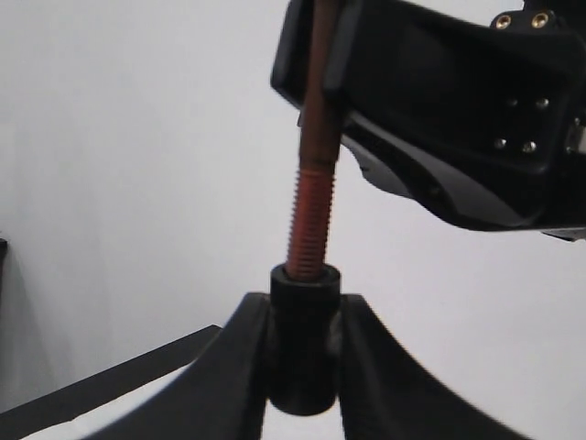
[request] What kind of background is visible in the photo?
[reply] A plain, pale surface
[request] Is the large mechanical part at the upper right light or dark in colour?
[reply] The large mechanical part is dark in colour.
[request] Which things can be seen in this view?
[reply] The view shows a reddish-brown rod with a ribbed section and a cylindrical end, a large mechanical part with screws, a slanted bar, and blurred shapes at the lower edge.
[request] Is the spot at (304, 287) less than 16 cm from the camera? Answer in JSON.
[reply] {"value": true}
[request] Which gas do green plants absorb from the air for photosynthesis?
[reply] Carbon dioxide
